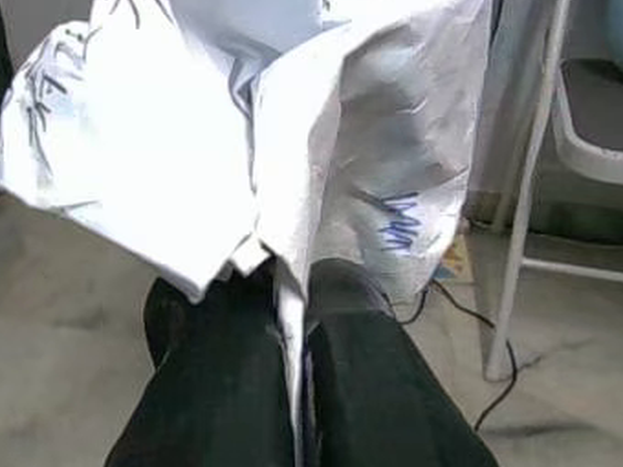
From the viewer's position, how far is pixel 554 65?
1.102 m

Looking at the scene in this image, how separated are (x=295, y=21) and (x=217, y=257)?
0.132ft

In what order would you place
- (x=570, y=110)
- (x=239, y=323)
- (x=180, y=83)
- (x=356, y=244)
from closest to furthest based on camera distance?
(x=239, y=323), (x=180, y=83), (x=356, y=244), (x=570, y=110)

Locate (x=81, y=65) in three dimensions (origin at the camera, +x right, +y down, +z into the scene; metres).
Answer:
(-0.029, -0.021, 0.092)

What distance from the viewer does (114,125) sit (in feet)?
0.288

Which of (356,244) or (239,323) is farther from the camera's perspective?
(356,244)

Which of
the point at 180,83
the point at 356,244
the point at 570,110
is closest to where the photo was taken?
the point at 180,83

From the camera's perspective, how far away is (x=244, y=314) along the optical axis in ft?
0.247

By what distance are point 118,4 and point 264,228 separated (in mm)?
41

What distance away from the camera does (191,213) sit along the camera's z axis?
7.9 cm

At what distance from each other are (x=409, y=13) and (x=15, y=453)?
1.034 meters

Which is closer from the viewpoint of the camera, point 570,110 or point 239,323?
point 239,323

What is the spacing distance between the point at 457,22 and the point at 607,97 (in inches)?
41.02

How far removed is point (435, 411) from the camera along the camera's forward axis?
6.6 centimetres

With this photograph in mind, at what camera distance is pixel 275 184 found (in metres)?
0.082

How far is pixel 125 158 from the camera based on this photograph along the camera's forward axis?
85 millimetres

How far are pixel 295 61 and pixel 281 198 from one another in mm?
23

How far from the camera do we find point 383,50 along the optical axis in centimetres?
10.1

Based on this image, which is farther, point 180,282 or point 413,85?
point 413,85

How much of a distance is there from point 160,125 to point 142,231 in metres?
0.018

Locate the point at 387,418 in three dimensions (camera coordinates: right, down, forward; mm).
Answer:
(6, 16, 64)

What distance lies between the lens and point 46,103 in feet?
0.294

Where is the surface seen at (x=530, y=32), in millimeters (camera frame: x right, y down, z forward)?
(354, -329, 1287)
